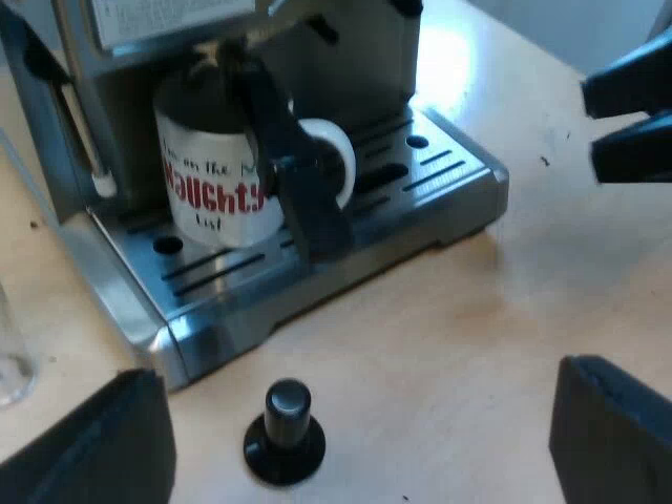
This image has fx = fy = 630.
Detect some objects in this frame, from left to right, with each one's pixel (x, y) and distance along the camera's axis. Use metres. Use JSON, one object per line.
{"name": "clear glass", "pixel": [17, 370], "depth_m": 0.384}
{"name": "silver espresso machine", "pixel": [86, 74], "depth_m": 0.253}
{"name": "white mug", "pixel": [216, 198], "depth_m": 0.388}
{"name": "black coffee tamper", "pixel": [285, 444], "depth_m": 0.365}
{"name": "black portafilter", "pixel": [289, 162], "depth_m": 0.275}
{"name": "black portafilter", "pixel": [642, 80], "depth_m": 0.340}

